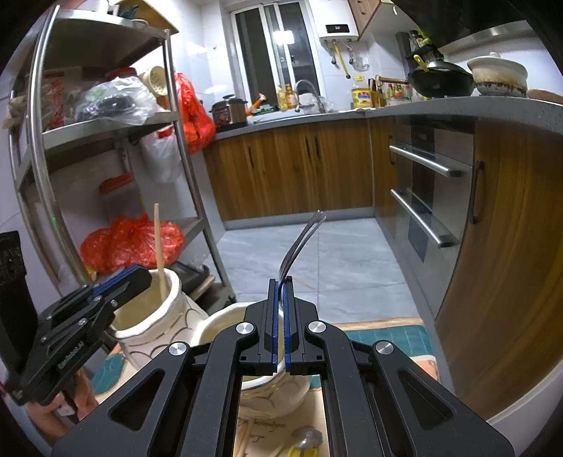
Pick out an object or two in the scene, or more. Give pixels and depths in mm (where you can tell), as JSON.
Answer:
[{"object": "steel fork", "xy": [299, 243]}, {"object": "printed mat", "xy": [387, 338]}, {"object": "red bag", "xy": [130, 243], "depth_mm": 502}, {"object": "fork jar", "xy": [218, 322], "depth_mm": 163}]

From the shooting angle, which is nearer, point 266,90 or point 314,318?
point 314,318

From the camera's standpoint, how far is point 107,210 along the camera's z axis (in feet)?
2.052

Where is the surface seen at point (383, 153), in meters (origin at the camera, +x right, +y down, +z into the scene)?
(0.567, -0.443, 1.069)

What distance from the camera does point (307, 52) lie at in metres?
1.518

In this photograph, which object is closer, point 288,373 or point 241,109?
point 288,373

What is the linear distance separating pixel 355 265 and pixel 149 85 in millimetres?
1506

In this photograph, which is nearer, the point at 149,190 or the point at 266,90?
the point at 149,190

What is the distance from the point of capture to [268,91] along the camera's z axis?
1.763 m

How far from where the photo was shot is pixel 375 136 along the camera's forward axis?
1.137 m

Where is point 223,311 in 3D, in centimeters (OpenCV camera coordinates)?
(-4.9, 6.6, 16.9)

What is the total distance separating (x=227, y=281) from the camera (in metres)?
0.977

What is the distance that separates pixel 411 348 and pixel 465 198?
430mm

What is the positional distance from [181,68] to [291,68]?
1.018 metres

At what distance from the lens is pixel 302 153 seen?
4.546 feet

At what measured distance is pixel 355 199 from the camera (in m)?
1.486

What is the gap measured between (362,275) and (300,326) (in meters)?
1.050

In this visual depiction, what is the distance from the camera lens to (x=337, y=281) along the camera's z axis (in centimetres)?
104.0
